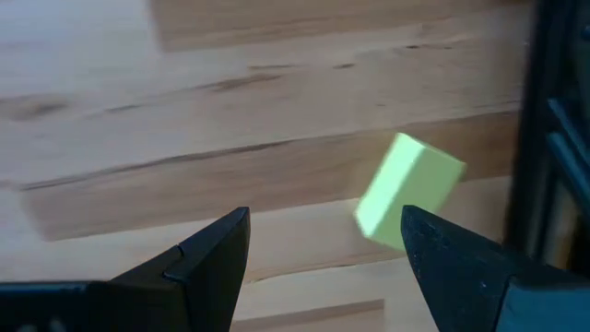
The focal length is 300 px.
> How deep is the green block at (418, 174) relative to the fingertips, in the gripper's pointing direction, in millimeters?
Around 53 mm to go.
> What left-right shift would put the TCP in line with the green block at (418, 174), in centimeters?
5.2 cm right.
